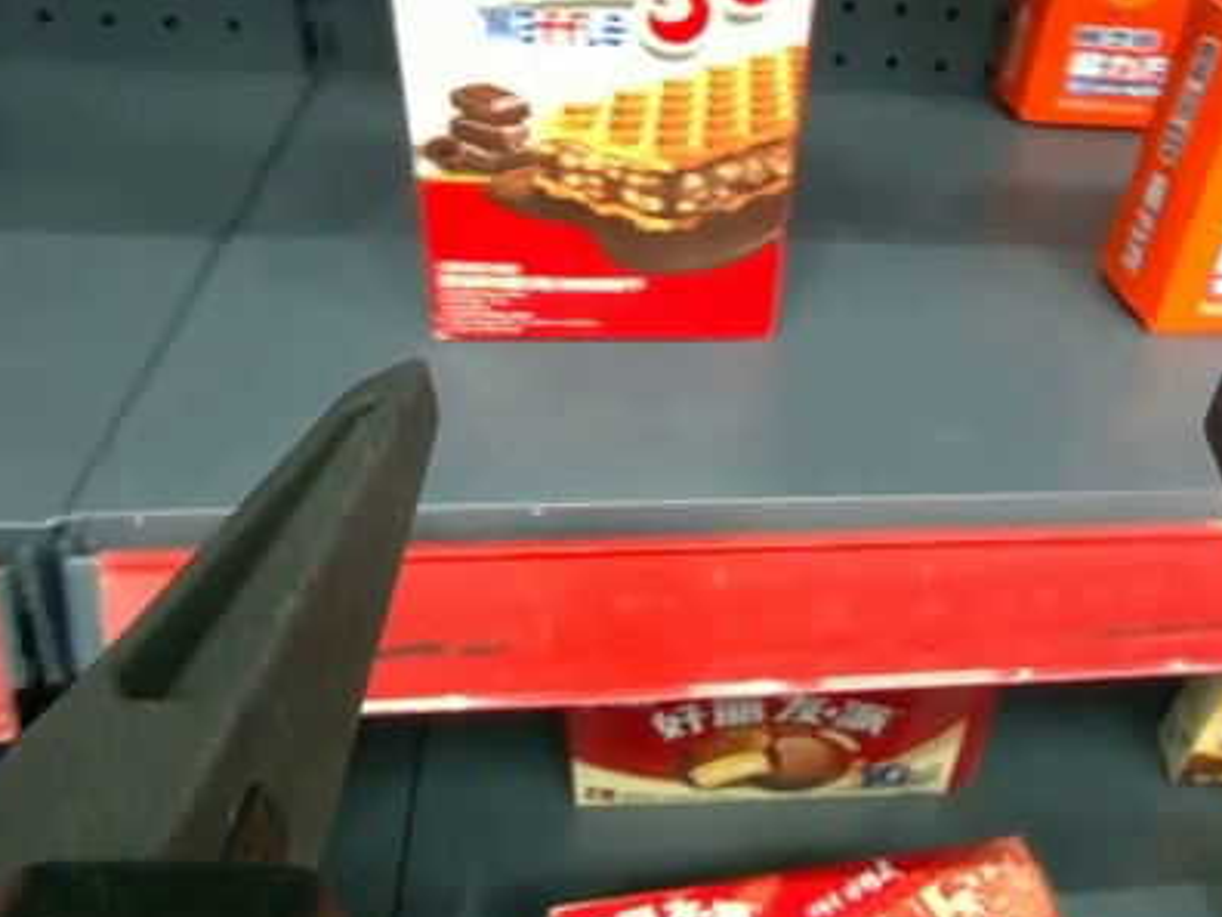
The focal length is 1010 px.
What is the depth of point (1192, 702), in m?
0.712
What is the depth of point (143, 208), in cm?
34.5
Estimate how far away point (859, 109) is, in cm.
49.7
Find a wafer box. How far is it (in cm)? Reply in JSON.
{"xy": [597, 103], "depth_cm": 27.4}
